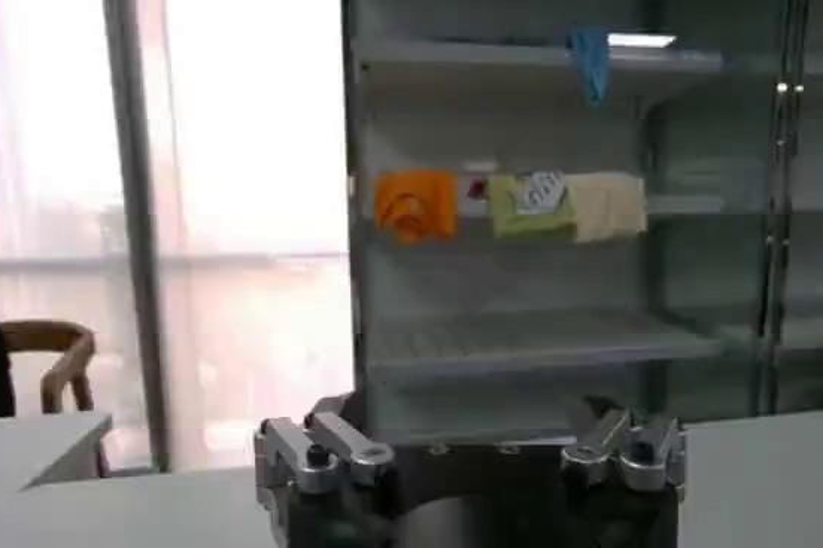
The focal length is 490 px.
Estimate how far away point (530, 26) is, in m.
1.435
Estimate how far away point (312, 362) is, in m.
1.684
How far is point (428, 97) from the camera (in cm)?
143.2
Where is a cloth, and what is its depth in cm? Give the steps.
Position in the image: (415, 194)
Endpoints: (374, 209), (456, 204)
Size in pixels = √((456 - 374)² + (209 - 204)²) = 82 px
True size ≈ 17.9 cm
Depth = focal length × true size / size in pixels = 490 × 17.9 / 82 = 107.0 cm
